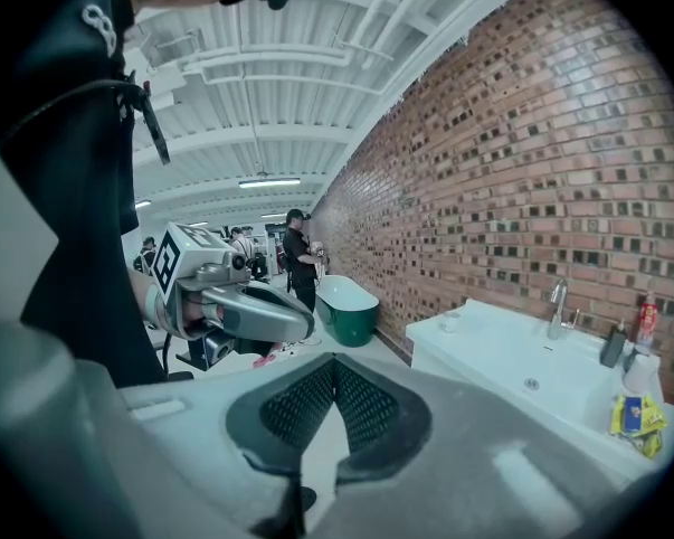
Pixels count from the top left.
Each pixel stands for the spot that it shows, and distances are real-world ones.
Distance between the spot at pixel (329, 253) and the spot at pixel (278, 144) please
No need to be exact. Say it as you would aloud.
=> eight feet
distance from camera to the spot at pixel (329, 253)? No need to be exact. Say it as you would aloud.
=> thirteen feet
Check if the spot at pixel (286, 303) is closer to camera than the spot at pixel (417, 311).
=> yes
The spot at pixel (188, 302) vs the spot at pixel (356, 244): is the first one farther from the camera?
=> no
From the camera, how far is the spot at pixel (278, 144)? No need to be exact. Say it as you would aloud.
=> eight feet
